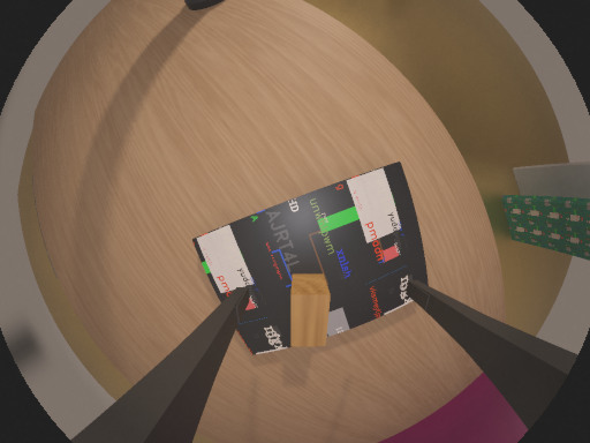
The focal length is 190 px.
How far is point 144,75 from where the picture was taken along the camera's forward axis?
0.166 meters

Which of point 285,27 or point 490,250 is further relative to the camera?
point 490,250

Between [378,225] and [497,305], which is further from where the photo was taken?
[497,305]

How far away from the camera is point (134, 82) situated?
167 millimetres

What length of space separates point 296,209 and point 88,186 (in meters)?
0.342

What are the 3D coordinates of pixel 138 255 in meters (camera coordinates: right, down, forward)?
(-0.202, 0.044, 0.193)

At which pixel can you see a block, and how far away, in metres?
(309, 309), 0.132 metres

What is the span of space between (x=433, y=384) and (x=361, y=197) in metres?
0.405

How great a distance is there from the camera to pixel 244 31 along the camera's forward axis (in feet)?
0.526

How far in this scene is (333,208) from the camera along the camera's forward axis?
165mm

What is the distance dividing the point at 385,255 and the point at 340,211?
0.061 metres

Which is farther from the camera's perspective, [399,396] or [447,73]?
[447,73]

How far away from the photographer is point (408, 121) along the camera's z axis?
171 mm

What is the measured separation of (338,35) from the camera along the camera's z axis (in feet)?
0.524

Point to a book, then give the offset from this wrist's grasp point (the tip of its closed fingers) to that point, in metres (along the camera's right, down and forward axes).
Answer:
(326, 241), offset (0.004, -0.026, 0.058)

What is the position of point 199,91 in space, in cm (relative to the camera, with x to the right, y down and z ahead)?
(-10.9, -14.9, 17.1)

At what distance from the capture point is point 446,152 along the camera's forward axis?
174 millimetres

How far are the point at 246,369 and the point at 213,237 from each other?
0.192m

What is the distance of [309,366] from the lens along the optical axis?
0.204 meters
